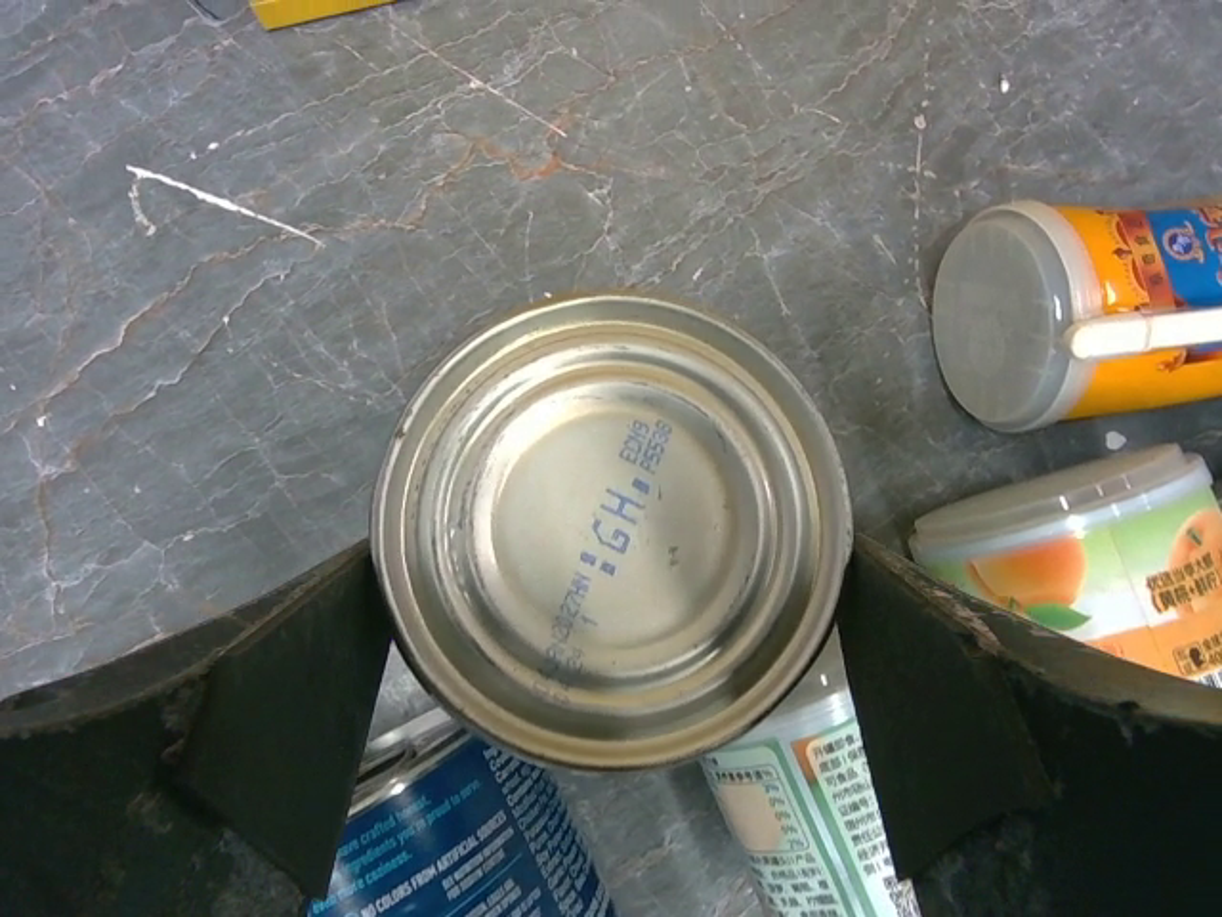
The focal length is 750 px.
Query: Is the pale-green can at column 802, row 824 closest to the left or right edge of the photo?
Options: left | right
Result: right
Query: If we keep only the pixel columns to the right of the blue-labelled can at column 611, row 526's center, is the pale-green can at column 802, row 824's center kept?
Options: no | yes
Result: yes
